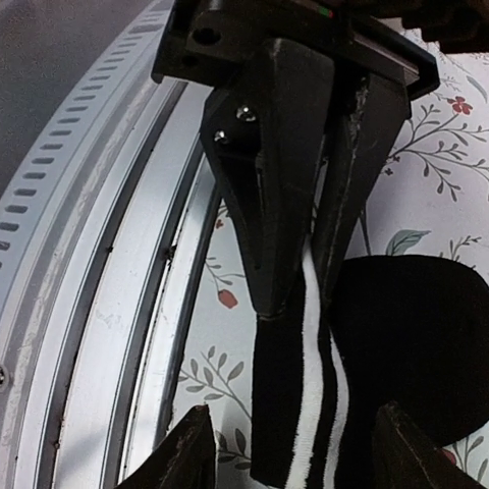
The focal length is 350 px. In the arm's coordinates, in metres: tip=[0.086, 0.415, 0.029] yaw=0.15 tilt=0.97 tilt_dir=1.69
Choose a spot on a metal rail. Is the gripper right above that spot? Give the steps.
Metal rail: pixel (116, 336)
Where the gripper would land: (294, 419)
Gap right in the picture ~ -0.068 m
Gap up in the picture ~ 0.028 m
Picture right, in the arm's axes = (cos(yaw), sin(yaw)) = (cos(0.15), sin(0.15)) = (0.989, 0.149)
Picture up, in the arm's axes = (-sin(yaw), cos(yaw)) = (-0.149, 0.989)
Move = gap right * picture right + gap up * picture up = -0.068 * (0.989, 0.149) + 0.028 * (-0.149, 0.989) = (-0.071, 0.018) m
New position = tip + move = (0.086, 0.415) + (-0.071, 0.018) = (0.015, 0.433) m
Length of the move = sqrt((-0.071)**2 + 0.018**2) = 0.073 m
Lined up (within 0.02 m)? 0.073 >= 0.02, so no
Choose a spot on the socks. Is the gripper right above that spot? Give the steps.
Socks: pixel (420, 346)
Where the gripper would land: (294, 419)
Gap right in the picture ~ 0.047 m
Gap up in the picture ~ 0.023 m
Picture right, in the arm's axes = (cos(yaw), sin(yaw)) = (cos(0.15), sin(0.15)) = (0.989, 0.149)
Picture up, in the arm's axes = (-sin(yaw), cos(yaw)) = (-0.149, 0.989)
Move = gap right * picture right + gap up * picture up = 0.047 * (0.989, 0.149) + 0.023 * (-0.149, 0.989) = (0.043, 0.030) m
New position = tip + move = (0.086, 0.415) + (0.043, 0.030) = (0.129, 0.445) m
Length of the move = sqrt(0.043**2 + 0.030**2) = 0.052 m
Lined up (within 0.02 m)? 0.052 >= 0.02, so no
